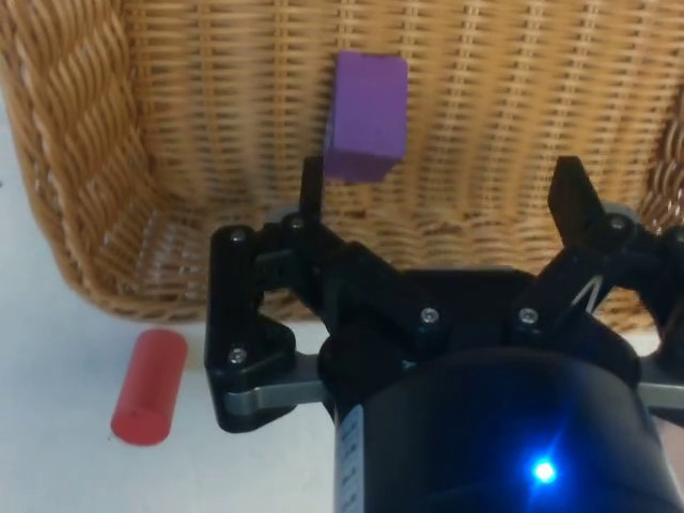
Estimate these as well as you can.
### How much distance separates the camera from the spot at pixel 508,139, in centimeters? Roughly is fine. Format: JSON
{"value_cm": 29}

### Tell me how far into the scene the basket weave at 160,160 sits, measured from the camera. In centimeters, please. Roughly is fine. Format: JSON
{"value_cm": 28}

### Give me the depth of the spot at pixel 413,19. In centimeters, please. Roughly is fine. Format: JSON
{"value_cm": 26}

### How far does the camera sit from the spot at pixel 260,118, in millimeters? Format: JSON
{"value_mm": 275}

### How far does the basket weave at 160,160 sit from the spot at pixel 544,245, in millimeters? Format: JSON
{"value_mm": 181}

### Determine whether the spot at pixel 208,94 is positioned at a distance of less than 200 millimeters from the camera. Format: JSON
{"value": false}

